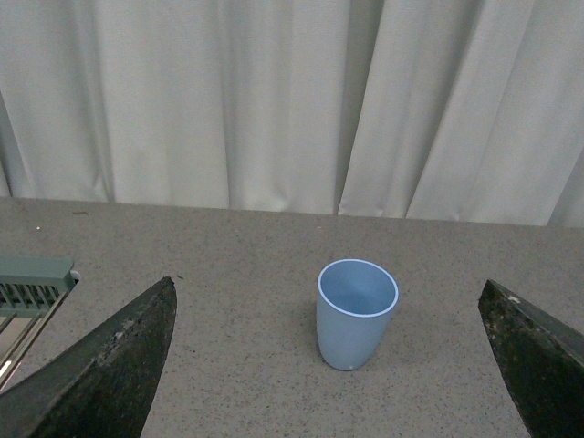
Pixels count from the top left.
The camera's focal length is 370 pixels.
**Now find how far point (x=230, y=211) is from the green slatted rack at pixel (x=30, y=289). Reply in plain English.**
They're about 0.311 m apart.

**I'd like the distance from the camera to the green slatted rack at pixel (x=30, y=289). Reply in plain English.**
Maybe 0.467 m.

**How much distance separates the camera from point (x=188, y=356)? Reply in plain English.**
Its depth is about 0.398 m.

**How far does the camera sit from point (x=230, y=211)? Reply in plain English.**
It's roughly 0.647 m from the lens.

